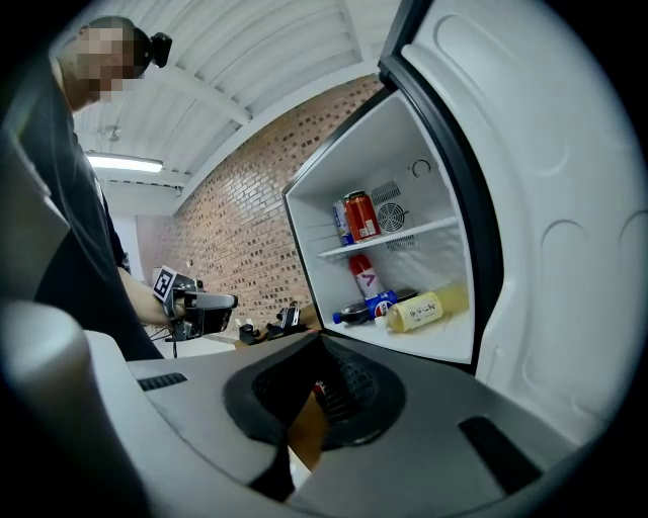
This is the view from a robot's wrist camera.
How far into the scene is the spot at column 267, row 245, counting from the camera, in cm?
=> 151.0 centimetres.
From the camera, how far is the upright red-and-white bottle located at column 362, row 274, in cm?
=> 48.0 centimetres.
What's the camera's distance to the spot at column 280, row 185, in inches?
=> 52.7 inches.
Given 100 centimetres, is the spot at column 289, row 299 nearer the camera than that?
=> Nope.
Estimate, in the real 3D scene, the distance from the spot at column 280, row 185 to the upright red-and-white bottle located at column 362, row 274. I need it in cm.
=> 124.2 centimetres.
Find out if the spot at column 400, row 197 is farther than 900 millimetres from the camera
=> Nope.
